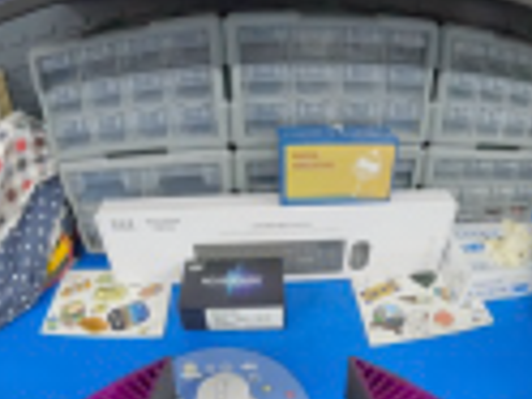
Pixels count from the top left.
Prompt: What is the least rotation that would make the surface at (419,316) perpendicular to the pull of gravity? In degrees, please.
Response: 1°.

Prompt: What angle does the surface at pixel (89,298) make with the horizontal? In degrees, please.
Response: 0°.

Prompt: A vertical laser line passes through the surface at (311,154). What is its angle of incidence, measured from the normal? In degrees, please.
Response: 85°.

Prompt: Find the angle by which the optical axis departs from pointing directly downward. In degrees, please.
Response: 57°.

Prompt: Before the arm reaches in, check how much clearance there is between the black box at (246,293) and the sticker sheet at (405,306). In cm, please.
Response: 10.9 centimeters.

